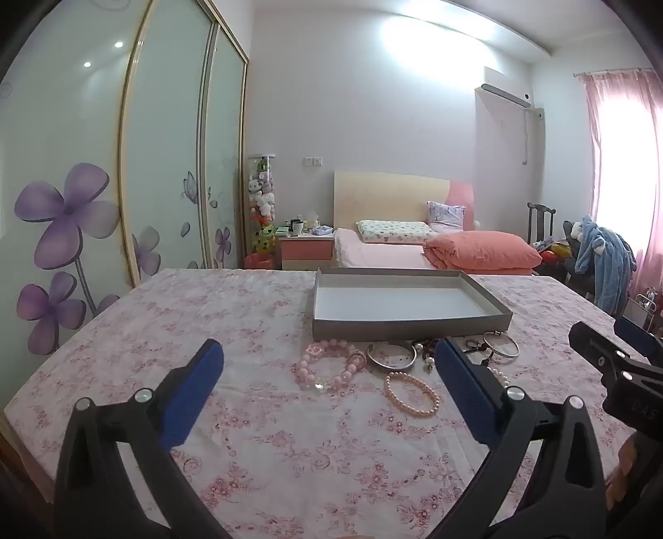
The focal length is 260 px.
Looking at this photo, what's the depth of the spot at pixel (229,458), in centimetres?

about 16.2 cm

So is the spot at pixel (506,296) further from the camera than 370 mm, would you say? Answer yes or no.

yes

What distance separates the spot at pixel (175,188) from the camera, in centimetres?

about 115.5 cm

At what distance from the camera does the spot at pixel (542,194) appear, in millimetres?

about 2306 mm

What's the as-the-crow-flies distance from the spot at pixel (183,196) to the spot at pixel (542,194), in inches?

about 147.5 in

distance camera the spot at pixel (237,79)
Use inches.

about 67.5 in

